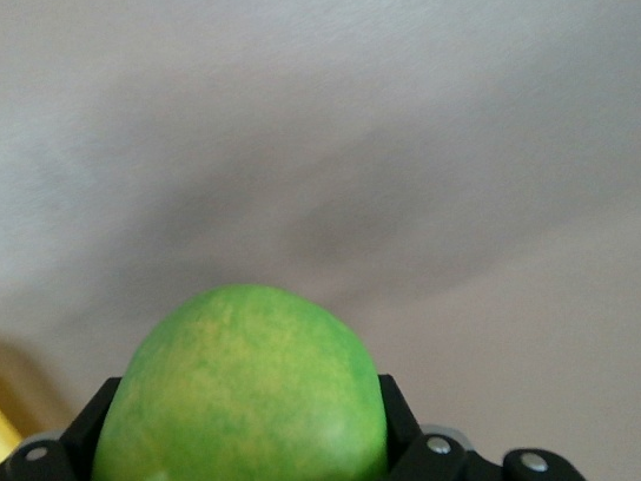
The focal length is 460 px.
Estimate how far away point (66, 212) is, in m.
0.225
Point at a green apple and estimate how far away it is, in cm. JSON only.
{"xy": [248, 402], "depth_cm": 10.3}
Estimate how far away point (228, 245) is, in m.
0.229
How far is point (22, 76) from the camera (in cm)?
20.2
